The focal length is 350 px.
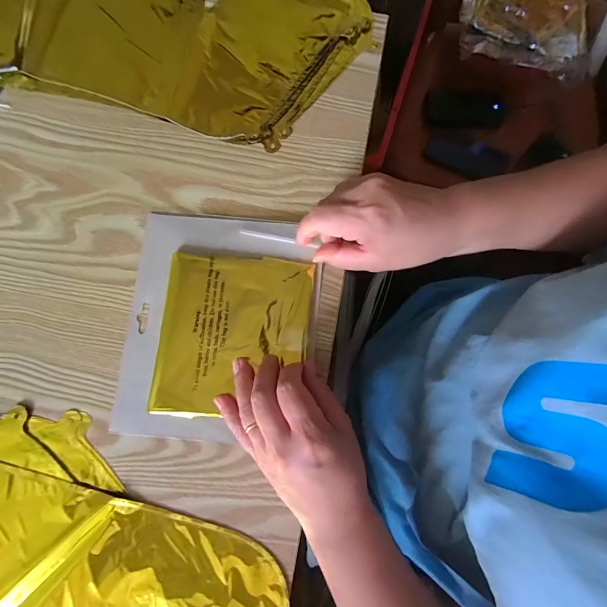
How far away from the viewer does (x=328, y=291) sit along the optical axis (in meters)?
0.32

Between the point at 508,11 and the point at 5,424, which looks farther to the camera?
the point at 508,11

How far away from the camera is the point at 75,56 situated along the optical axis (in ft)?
1.22

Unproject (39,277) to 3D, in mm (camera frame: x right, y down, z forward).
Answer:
(-238, -23, 331)

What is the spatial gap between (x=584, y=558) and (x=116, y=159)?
1.453ft

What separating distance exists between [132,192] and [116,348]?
147mm

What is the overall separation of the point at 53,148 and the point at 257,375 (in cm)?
30.4

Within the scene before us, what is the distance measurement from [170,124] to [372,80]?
0.684 ft

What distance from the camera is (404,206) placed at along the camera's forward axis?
0.25 meters

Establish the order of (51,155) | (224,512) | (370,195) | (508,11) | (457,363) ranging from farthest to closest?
(508,11) > (51,155) > (457,363) > (224,512) > (370,195)

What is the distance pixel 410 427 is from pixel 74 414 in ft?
1.01

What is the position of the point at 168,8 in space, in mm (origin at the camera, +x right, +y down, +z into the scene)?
(-144, -316, 393)

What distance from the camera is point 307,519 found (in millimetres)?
248

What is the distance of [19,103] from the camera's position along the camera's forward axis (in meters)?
0.37

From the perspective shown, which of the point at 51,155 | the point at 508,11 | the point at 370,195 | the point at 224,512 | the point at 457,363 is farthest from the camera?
the point at 508,11

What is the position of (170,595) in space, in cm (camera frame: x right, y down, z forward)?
(-10.2, 22.6, 27.2)

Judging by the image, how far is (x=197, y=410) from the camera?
0.977 ft

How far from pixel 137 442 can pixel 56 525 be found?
8.3 centimetres

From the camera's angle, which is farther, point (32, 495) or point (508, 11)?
point (508, 11)

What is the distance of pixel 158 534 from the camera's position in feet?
0.93

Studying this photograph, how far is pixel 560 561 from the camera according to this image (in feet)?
0.51

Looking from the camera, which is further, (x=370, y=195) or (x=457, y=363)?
(x=457, y=363)

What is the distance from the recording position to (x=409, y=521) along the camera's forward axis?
1.109 ft
